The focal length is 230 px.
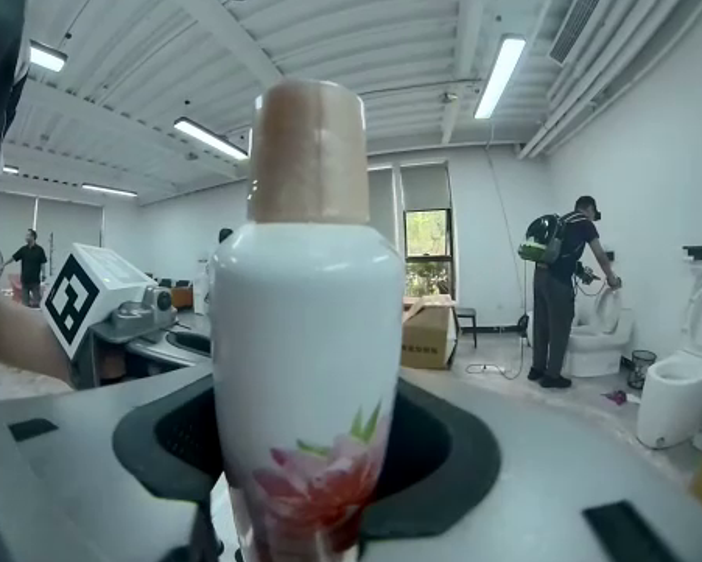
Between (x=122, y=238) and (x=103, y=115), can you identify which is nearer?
(x=103, y=115)

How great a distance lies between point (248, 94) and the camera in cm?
190.1

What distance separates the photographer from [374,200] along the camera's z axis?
367.5 cm

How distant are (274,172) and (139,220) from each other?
7.134 metres

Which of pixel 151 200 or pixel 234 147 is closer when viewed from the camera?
pixel 234 147

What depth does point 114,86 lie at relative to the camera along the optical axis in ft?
3.690

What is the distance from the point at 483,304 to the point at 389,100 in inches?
118.63

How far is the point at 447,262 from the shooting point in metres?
3.648

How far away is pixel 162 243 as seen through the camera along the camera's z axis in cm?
445.7

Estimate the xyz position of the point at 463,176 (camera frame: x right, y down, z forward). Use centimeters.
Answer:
(175.0, -152.0, 331.3)

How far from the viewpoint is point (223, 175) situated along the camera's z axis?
389.8 cm

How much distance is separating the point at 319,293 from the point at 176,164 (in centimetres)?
496.9

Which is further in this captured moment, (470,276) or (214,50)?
(470,276)

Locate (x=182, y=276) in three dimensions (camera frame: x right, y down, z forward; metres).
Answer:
(-3.731, -0.023, 4.449)

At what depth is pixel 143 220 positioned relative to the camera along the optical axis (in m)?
4.455

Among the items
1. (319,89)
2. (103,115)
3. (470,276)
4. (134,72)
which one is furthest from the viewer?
(470,276)

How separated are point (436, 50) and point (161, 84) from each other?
8.871ft

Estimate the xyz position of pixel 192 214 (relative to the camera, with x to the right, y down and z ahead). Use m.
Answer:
(-3.404, -1.411, 4.218)

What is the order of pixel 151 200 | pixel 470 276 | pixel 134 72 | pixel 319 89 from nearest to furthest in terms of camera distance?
pixel 319 89, pixel 134 72, pixel 470 276, pixel 151 200

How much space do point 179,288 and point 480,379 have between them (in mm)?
5356

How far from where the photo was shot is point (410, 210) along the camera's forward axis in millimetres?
3661

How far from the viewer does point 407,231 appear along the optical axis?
147.32 inches

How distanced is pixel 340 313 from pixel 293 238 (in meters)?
0.022
